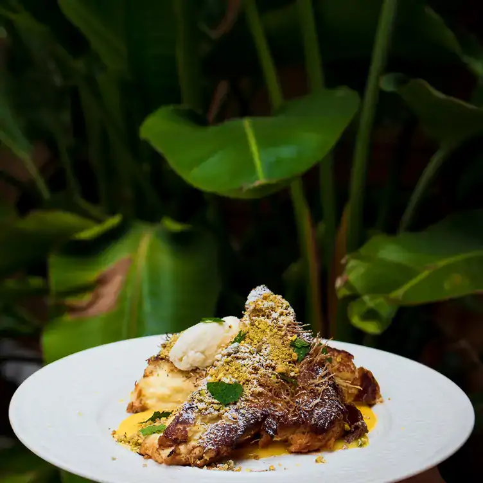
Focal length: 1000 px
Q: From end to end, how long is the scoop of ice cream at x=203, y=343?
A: 5.6 cm
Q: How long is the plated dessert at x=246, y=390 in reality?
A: 16.4 cm
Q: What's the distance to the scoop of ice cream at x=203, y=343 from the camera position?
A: 70.3 cm
